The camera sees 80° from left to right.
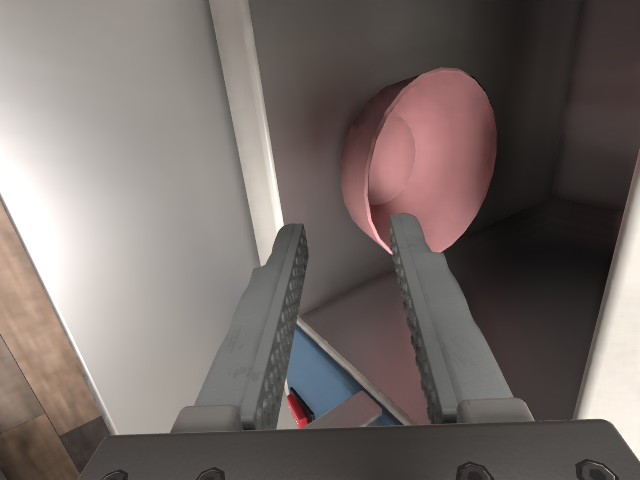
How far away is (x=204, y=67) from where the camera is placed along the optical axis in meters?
0.251

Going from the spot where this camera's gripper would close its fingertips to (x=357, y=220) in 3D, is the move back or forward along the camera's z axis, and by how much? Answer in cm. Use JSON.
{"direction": "forward", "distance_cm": 7.4}

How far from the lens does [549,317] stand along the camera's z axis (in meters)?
0.253

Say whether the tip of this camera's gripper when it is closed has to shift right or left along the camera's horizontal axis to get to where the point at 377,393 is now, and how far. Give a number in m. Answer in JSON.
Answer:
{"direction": "right", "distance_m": 0.020}

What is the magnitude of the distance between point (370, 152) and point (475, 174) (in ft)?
0.374

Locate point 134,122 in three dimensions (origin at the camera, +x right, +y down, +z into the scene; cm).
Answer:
(-11.6, -7.4, 23.8)

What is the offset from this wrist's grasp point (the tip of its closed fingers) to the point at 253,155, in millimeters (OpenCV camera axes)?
(-56, -53, 80)

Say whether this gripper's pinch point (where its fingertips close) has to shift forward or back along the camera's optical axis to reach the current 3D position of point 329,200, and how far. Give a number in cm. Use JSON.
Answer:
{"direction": "forward", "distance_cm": 9.9}

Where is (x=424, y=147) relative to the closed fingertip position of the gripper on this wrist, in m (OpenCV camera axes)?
(0.068, -0.069, 0.123)

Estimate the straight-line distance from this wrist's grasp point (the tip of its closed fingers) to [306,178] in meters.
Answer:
0.095

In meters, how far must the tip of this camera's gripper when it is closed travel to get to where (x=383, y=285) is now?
0.152

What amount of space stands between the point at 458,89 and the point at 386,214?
0.097 meters

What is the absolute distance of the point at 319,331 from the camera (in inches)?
10.42

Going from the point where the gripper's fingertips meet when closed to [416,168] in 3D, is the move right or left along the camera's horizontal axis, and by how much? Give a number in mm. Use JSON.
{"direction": "right", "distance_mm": 63}

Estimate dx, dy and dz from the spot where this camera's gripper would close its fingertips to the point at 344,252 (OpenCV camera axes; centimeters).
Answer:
(0.6, 1.1, 12.2)

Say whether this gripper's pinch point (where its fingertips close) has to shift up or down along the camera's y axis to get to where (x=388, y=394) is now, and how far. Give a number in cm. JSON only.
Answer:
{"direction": "down", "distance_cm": 8.7}

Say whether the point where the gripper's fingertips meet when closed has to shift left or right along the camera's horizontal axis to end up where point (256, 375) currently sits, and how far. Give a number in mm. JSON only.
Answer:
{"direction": "left", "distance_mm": 27}

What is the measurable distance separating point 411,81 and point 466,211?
113 millimetres

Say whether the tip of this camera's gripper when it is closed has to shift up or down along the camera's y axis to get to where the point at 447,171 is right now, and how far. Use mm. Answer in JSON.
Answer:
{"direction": "up", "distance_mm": 51}

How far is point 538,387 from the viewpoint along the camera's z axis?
20.3cm
